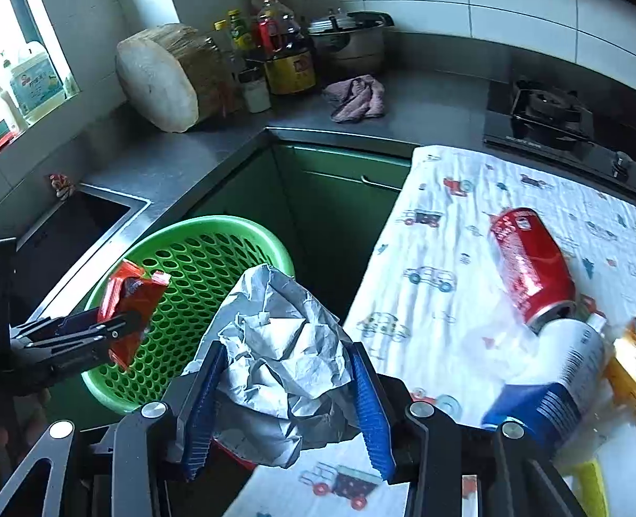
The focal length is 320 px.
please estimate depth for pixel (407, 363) 247 mm
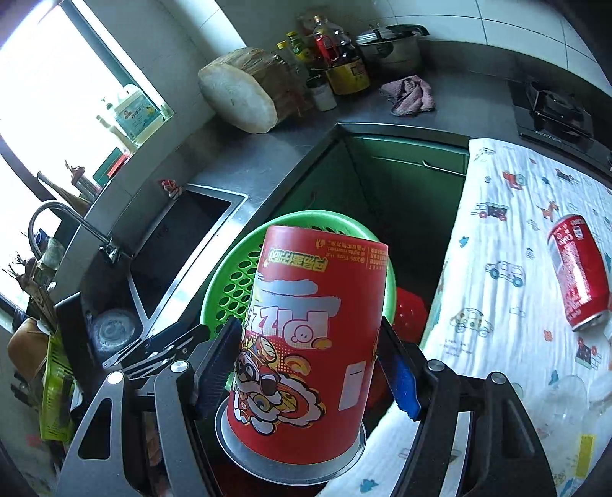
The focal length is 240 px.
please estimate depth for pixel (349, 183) 641 mm
